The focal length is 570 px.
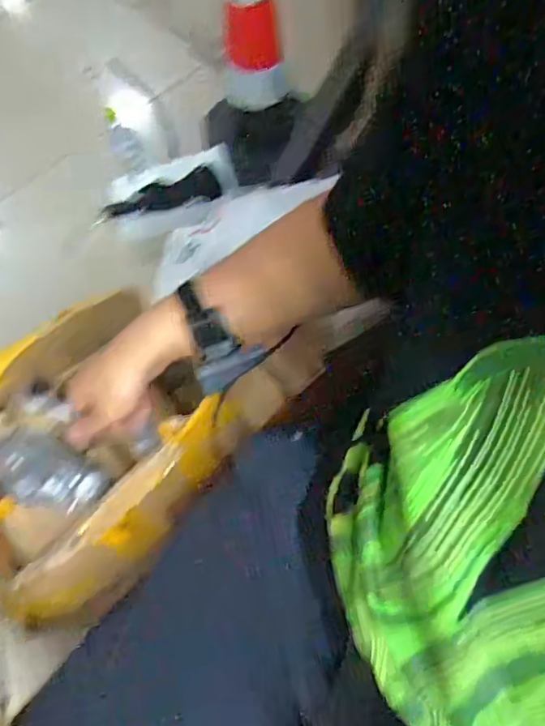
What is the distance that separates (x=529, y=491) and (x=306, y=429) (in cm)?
39.2

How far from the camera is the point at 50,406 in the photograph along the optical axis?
2.457 ft

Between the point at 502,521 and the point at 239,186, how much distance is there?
1.287 metres

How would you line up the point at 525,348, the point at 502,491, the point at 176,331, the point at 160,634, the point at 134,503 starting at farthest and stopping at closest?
the point at 134,503, the point at 160,634, the point at 176,331, the point at 502,491, the point at 525,348

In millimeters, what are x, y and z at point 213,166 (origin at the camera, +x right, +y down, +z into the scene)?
(-144, -482, 1395)

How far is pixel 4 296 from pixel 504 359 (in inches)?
53.47

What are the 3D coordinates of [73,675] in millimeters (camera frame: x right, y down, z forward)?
(-196, 308, 561)

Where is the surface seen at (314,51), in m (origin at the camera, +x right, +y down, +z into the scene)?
(0.097, -0.721, 1.316)

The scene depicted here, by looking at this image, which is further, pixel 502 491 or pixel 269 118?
pixel 269 118

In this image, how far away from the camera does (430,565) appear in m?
0.322

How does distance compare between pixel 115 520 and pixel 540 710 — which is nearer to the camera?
pixel 540 710

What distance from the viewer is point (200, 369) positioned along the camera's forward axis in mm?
544

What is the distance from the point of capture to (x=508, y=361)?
267 millimetres

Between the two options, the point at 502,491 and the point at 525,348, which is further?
the point at 502,491

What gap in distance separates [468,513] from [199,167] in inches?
49.21

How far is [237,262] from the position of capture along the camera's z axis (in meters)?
0.529

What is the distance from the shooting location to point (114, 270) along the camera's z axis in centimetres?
144.9

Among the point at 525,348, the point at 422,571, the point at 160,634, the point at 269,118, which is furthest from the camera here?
the point at 269,118

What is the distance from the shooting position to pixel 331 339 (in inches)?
23.09

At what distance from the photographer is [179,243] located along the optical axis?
94.8 centimetres

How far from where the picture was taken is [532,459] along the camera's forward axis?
0.893 ft

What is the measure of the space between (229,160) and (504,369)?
126.0 centimetres

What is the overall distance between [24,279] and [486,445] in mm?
1329
